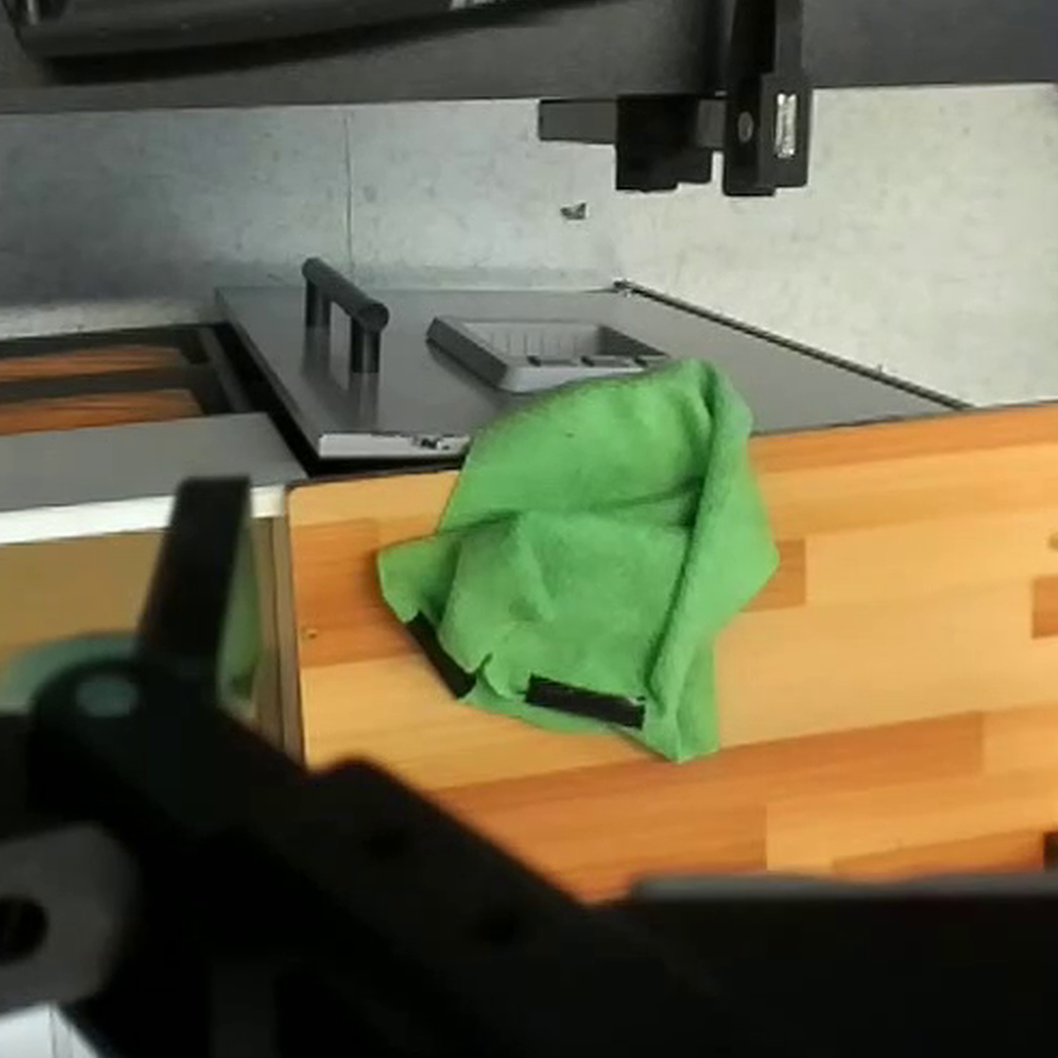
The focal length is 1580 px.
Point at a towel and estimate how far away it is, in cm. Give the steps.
Location: (600, 557)
Edge pixels: (525, 719), (638, 375)
Apparent size = √((638 − 525)² + (719 − 375)²) = 362 px
Real size ≈ 15.2 cm
Depth = focal length × real size / apparent size = 1580 × 15.2 / 362 = 66.3 cm
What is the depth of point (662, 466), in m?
0.66
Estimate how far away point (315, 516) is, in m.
0.65
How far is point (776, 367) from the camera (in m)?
0.87
